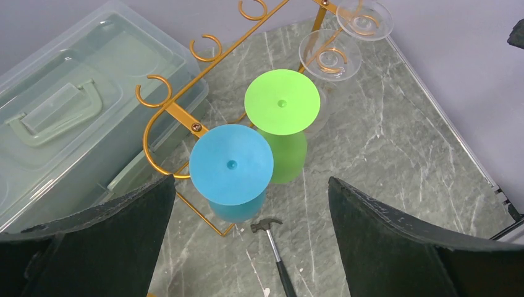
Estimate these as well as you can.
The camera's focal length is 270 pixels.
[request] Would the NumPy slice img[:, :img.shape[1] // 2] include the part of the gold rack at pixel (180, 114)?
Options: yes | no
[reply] yes
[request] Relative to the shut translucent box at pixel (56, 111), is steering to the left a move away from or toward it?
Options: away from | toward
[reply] toward
